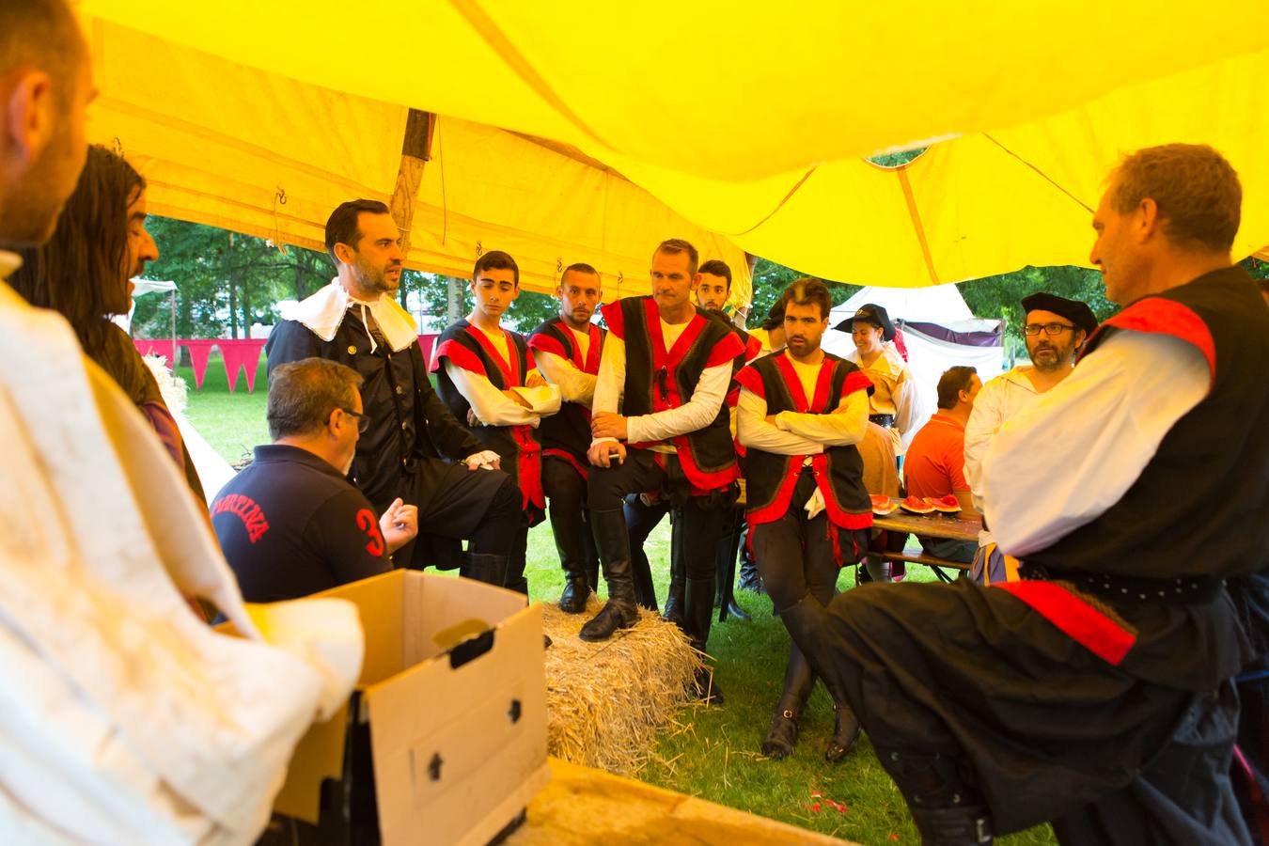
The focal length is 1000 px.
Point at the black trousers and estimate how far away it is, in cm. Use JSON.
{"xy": [798, 551], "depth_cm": 380.7}
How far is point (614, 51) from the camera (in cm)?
220.9
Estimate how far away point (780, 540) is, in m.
3.801
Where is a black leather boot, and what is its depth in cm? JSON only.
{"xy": [613, 574], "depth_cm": 405.3}
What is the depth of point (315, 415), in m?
2.660
